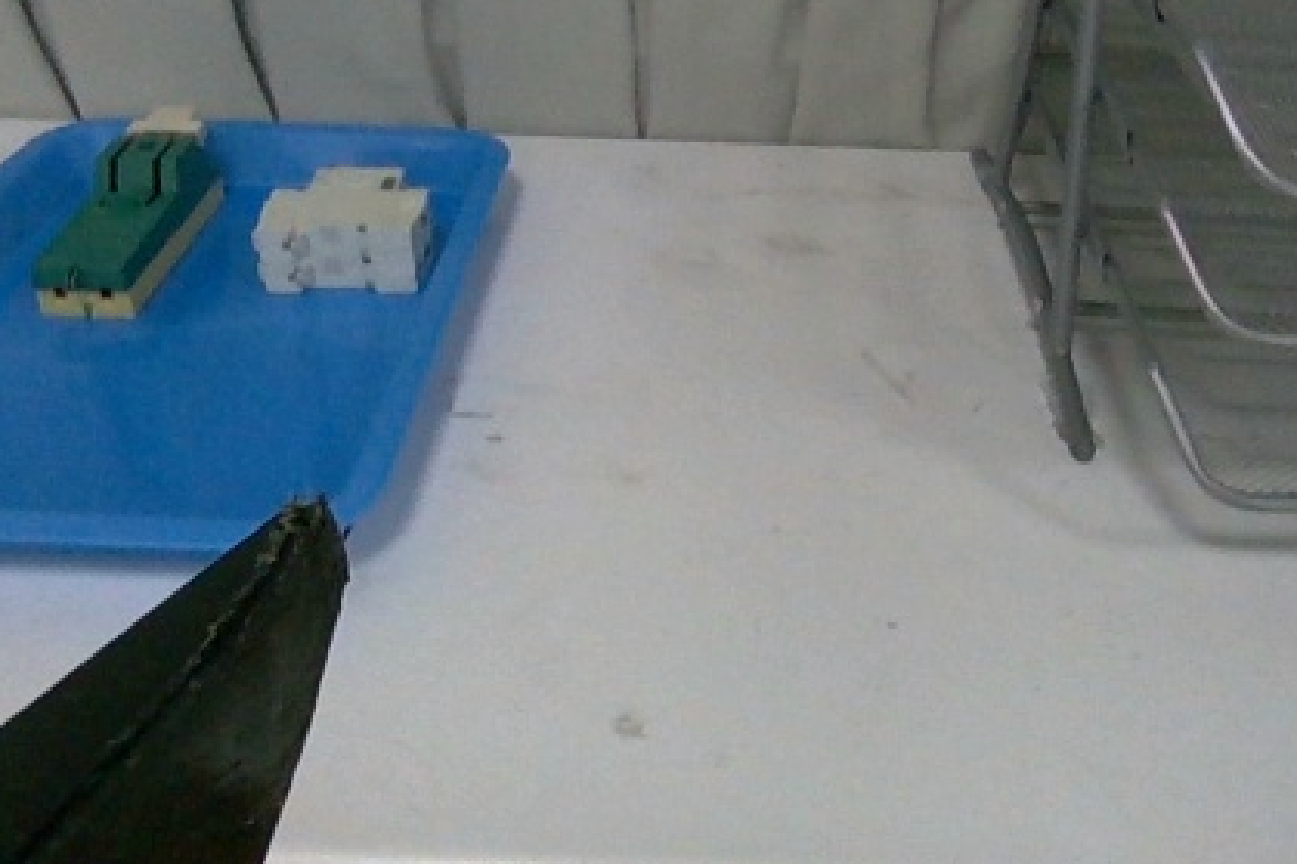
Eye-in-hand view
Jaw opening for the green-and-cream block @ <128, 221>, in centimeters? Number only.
5.3

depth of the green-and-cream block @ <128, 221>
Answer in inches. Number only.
23.1

